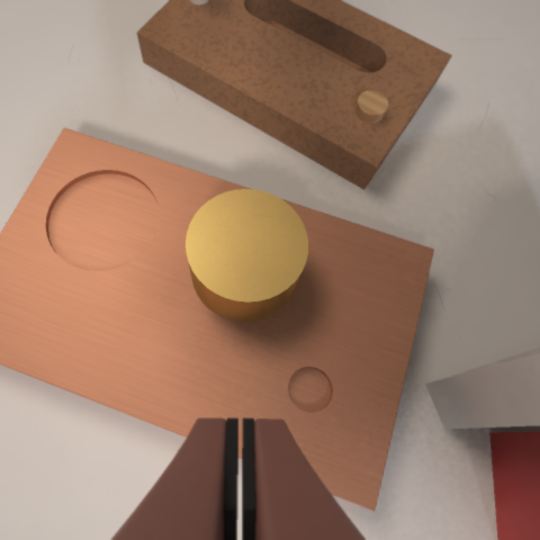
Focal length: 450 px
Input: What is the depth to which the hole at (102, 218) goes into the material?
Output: about 0.4 cm
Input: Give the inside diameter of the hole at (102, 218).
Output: about 5.2 cm
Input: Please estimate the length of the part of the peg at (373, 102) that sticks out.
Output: about 0.6 cm
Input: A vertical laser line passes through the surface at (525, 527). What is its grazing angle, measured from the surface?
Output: about 0°
